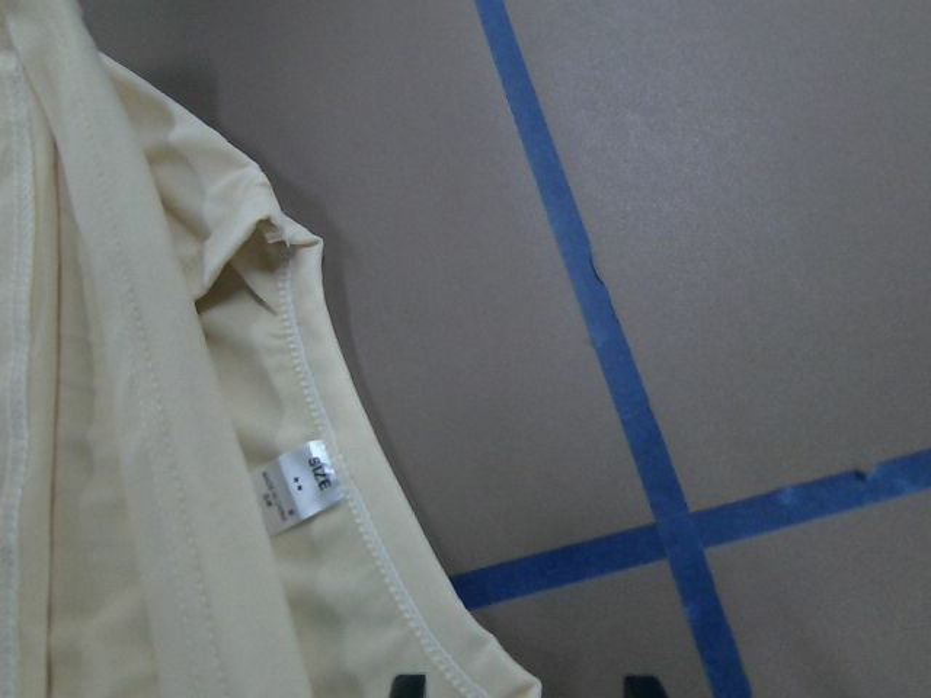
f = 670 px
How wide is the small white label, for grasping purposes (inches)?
1 inch
